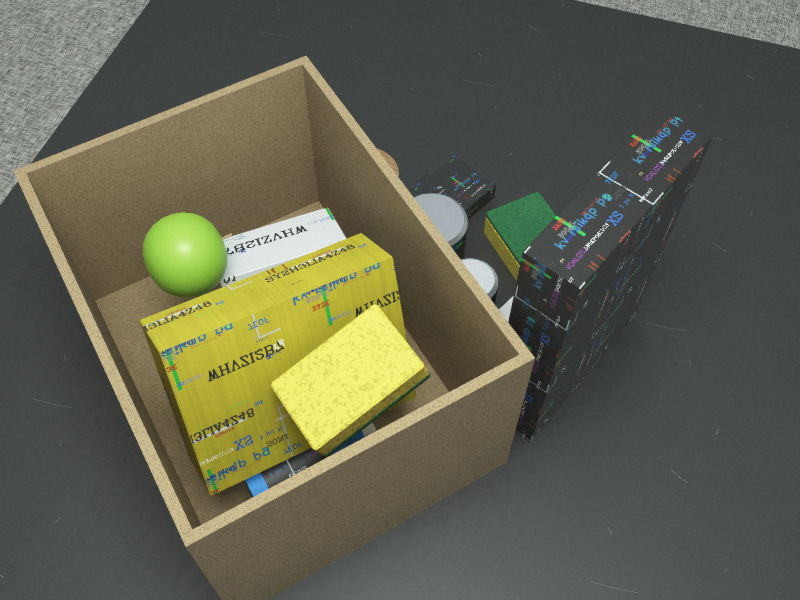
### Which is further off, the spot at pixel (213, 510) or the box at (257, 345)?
spot at pixel (213, 510)

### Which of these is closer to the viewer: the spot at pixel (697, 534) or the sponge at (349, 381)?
sponge at (349, 381)

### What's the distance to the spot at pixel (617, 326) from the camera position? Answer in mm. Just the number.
921

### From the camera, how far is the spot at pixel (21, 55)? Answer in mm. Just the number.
2186

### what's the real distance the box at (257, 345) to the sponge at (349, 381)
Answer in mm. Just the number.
84

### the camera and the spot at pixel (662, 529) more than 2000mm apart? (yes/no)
No

